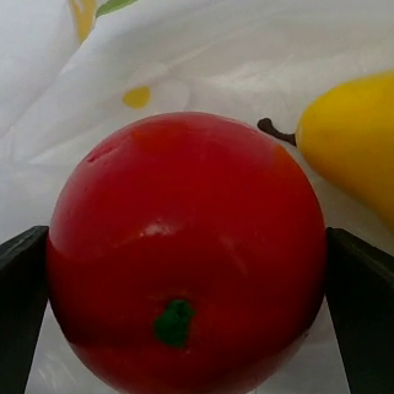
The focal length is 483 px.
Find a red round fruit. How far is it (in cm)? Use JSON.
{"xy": [184, 247], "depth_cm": 9.7}
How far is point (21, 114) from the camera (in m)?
0.194
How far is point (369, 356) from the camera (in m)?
0.107
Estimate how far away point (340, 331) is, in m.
0.127
